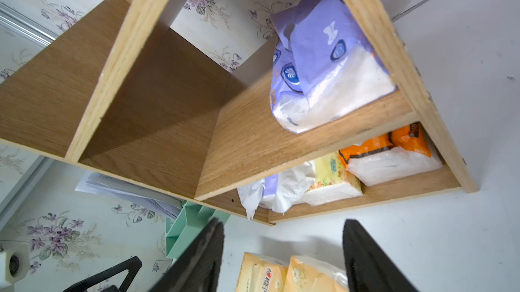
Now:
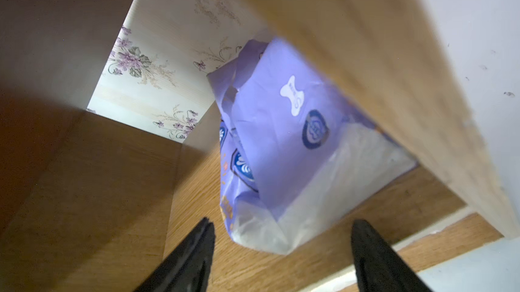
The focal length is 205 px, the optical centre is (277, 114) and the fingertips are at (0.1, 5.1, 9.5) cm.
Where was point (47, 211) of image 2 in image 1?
[146, 88]
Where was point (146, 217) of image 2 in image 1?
[202, 116]
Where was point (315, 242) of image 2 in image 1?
[322, 131]
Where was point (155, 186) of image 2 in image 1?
[210, 97]
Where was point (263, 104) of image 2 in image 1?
[311, 36]
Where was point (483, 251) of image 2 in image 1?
[444, 196]
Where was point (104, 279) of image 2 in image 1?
[175, 141]
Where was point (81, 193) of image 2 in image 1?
[165, 84]
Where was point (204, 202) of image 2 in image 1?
[247, 112]
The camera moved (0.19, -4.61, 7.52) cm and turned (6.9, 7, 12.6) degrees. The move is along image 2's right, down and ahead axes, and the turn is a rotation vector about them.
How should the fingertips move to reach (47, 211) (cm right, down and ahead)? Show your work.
Same point in image 1: (146, 88)
Lens distortion: small, but non-square pixels can throw off triangulation
Depth ~ 21.0 cm
Right of the camera ~ -23.6 cm
Down from the camera ~ 9.4 cm
From the fingertips = (right, down, depth) - fingertips = (-23.6, 9.4, 21.0) - (0.1, 5.1, 9.5) = (-23.7, 4.3, 11.5) cm
Between the fingers? no
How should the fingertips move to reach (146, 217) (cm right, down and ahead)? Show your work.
Same point in image 1: (202, 116)
Lens distortion: small, but non-square pixels can throw off triangulation
Depth ~ 26.4 cm
Right of the camera ~ -17.0 cm
Down from the camera ~ 12.5 cm
From the fingertips = (right, down, depth) - fingertips = (-17.0, 12.5, 26.4) - (0.1, 5.1, 9.5) = (-17.1, 7.4, 16.9) cm
Between the fingers? no
